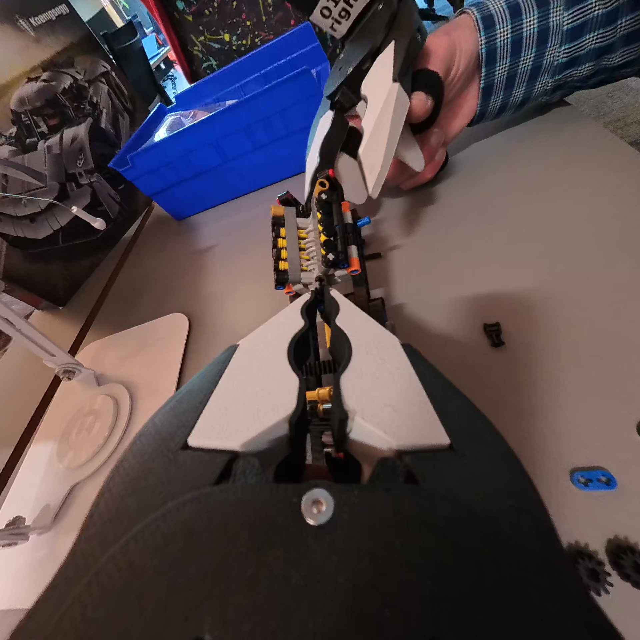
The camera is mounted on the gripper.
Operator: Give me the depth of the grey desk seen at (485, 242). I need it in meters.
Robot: Around 0.211 m.
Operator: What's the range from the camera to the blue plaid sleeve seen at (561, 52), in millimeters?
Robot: Around 215 mm.
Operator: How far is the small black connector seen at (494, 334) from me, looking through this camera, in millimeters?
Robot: Around 166 mm.
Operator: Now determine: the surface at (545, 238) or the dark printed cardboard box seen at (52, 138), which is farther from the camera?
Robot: The dark printed cardboard box seen at (52, 138).
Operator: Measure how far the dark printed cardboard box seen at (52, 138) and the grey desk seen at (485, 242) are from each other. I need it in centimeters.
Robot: Around 57.6 cm.
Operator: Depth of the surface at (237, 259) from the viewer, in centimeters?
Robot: Around 31.7 cm.
